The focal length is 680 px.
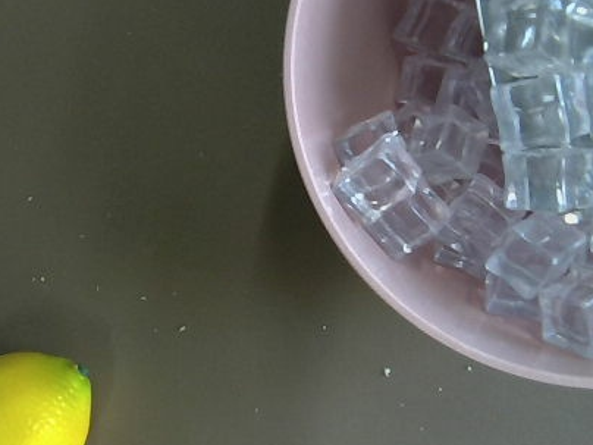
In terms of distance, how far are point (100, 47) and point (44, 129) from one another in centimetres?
4.8

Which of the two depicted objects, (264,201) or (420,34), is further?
(264,201)

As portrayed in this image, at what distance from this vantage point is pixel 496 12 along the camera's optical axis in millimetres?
228

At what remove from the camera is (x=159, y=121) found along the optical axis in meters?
0.33

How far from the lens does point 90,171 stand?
328 millimetres

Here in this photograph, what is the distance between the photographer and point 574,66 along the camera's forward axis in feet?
0.74

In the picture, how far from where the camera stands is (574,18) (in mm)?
224

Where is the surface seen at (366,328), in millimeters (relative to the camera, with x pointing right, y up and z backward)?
(33, -50, -318)

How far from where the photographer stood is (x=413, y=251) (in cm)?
27.1

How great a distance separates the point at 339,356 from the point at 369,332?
0.058ft

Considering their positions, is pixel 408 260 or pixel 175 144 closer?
pixel 408 260

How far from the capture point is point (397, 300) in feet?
0.72

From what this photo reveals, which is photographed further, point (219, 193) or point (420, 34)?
point (219, 193)

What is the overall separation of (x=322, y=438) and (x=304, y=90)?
0.568 feet

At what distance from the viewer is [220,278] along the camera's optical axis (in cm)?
32.3

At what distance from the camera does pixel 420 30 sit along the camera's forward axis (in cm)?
28.9

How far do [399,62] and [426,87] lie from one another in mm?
19

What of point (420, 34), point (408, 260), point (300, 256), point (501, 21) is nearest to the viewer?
point (501, 21)

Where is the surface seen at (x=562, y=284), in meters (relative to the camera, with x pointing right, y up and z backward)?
(0.092, -0.021, -0.236)

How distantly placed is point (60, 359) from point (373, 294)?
147 mm

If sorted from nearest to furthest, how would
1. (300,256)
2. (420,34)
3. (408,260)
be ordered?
(408,260)
(420,34)
(300,256)

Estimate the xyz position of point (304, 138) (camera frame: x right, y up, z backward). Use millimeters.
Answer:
(3, 27, -223)

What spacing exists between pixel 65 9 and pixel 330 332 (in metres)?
0.20
